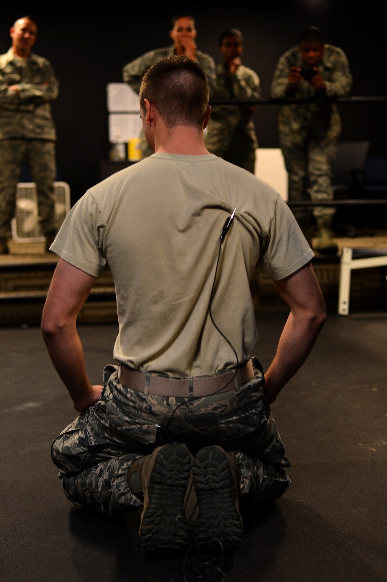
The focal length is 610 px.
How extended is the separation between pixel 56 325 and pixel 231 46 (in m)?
3.12

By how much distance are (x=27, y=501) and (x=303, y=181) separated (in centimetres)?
292

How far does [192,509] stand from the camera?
1320mm

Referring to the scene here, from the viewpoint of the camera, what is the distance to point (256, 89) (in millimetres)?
4020

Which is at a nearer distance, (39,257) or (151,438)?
(151,438)

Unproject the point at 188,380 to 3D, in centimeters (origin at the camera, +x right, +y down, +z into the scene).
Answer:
(-1, 17, 114)

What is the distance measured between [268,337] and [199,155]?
6.25 ft

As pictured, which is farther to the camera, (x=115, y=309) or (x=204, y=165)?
(x=115, y=309)

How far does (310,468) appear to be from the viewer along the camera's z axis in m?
1.54

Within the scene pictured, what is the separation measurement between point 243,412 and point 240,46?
316 cm

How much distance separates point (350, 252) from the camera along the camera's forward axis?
11.1ft

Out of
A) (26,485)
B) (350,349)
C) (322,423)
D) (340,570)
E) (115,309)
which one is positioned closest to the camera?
(340,570)

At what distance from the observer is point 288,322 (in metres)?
1.24

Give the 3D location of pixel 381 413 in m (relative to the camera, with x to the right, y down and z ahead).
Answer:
(0.59, 0.38, 1.92)

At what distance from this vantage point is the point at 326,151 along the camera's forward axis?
12.2ft

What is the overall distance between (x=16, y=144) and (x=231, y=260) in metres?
3.07

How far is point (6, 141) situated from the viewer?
12.6 ft

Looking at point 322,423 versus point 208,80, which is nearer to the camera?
point 322,423

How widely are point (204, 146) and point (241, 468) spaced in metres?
0.64

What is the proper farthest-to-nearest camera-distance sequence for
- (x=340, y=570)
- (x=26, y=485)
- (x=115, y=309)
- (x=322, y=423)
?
(x=115, y=309) > (x=322, y=423) > (x=26, y=485) > (x=340, y=570)

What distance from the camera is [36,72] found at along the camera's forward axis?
3.83 m

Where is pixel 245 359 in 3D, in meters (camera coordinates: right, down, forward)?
(0.10, 0.13, 1.18)

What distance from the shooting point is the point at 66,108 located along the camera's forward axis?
6133 mm
